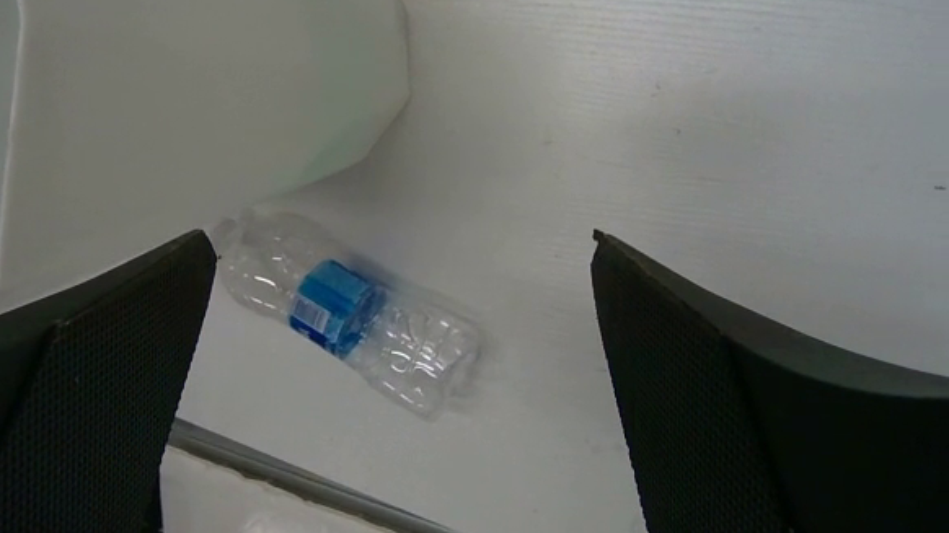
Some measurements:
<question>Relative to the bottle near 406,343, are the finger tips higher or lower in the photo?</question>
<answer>higher</answer>
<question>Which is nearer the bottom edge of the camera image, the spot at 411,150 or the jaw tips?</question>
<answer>the jaw tips</answer>
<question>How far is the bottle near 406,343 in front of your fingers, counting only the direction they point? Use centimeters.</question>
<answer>approximately 11.7 centimeters</answer>
